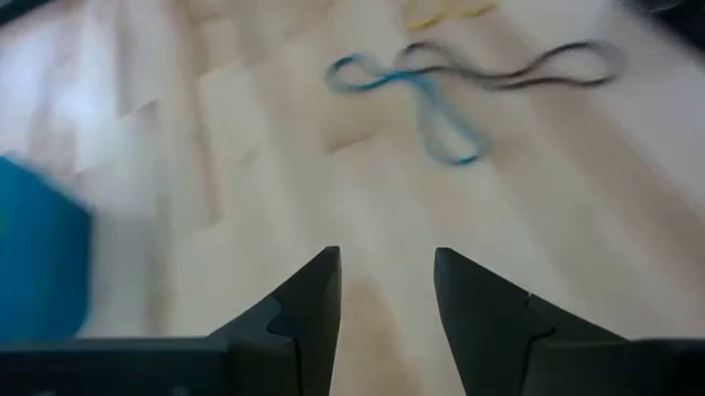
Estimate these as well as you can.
what is distance between the spot at (348, 286) and the spot at (212, 120)
(Unit: mm) Number only.
=> 188
The spot at (143, 330) vs the spot at (212, 120), which is nearer the lens?
=> spot at (143, 330)
Guess how far the spot at (607, 223) is from the lens. (Unit: mm) Number only.
=> 191
